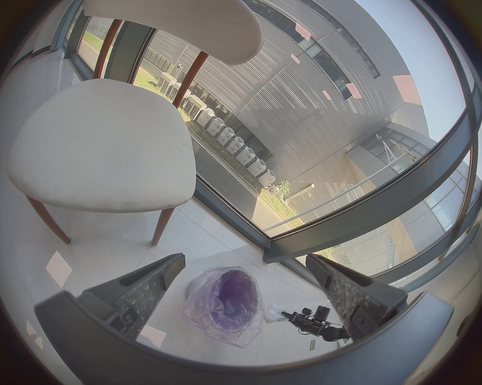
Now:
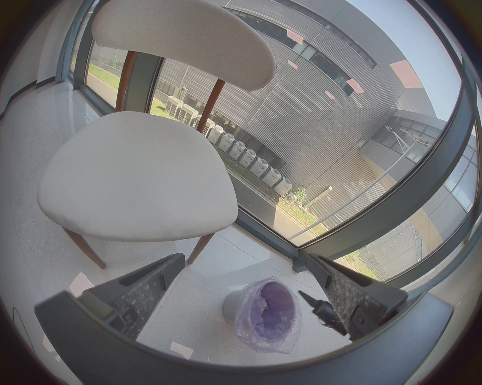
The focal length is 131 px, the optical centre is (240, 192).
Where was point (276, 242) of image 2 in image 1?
[251, 233]
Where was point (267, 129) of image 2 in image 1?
[257, 117]
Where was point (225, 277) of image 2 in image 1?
[194, 261]
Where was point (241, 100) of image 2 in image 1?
[236, 84]
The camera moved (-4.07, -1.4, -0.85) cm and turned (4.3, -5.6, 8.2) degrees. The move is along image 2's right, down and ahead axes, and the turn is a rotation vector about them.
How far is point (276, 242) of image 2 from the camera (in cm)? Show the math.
Match in image 1: (251, 233)
Lens distortion: small
Without the rotation = (251, 233) rotated by (-4.3, 5.6, -8.2) degrees = (271, 242)
Parallax in x = 271 - 276 = -5 px, too small to triangulate
Depth by eye ≈ 81.6 cm
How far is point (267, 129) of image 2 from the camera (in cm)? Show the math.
Match in image 1: (257, 117)
Lens distortion: too large to triangulate
Depth by eye ≈ 55.7 cm
